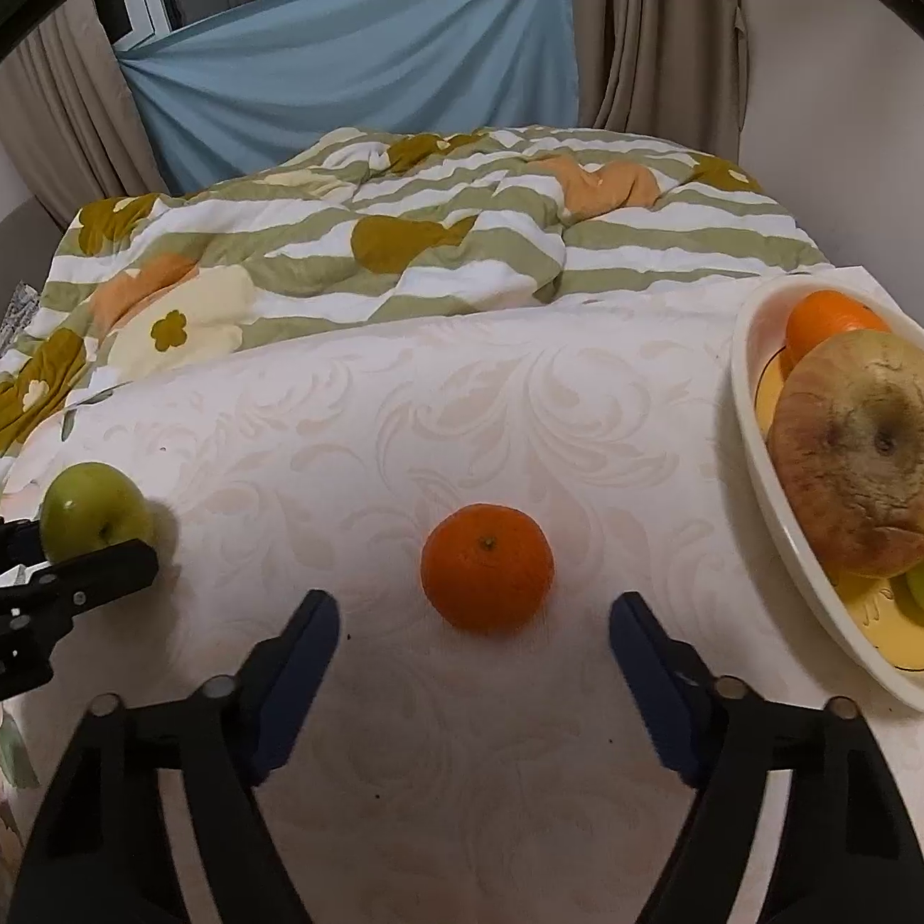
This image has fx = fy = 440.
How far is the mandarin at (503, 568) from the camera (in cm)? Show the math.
Actual span ≈ 3.5 cm
Endpoints: (420, 568), (554, 568)
Span in the image = 554 − 420 = 134 px
Distance from the camera = focal length × actual span ÷ span in the image = 440 × 3.5 ÷ 134 = 11.5 cm
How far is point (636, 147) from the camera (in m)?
0.704
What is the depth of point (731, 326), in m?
0.178
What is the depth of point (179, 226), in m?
0.543
